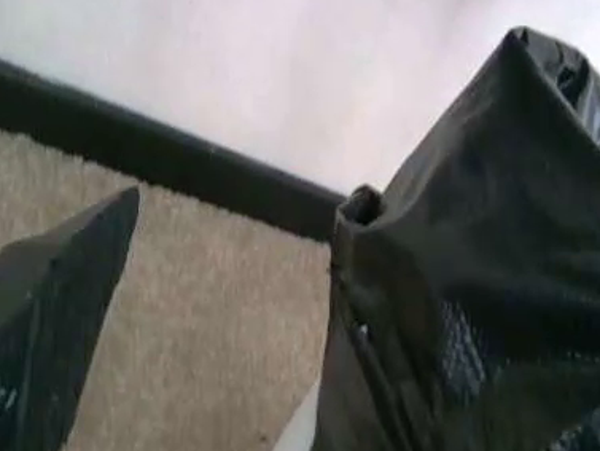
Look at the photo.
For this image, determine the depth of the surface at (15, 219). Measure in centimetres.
Roughly 41.6 cm.

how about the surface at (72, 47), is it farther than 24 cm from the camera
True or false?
True.

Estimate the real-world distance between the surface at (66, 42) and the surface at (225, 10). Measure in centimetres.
Roughly 12.9 cm.

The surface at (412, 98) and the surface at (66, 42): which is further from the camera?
The surface at (412, 98).

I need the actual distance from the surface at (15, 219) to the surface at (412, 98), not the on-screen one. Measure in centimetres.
Roughly 35.6 cm.

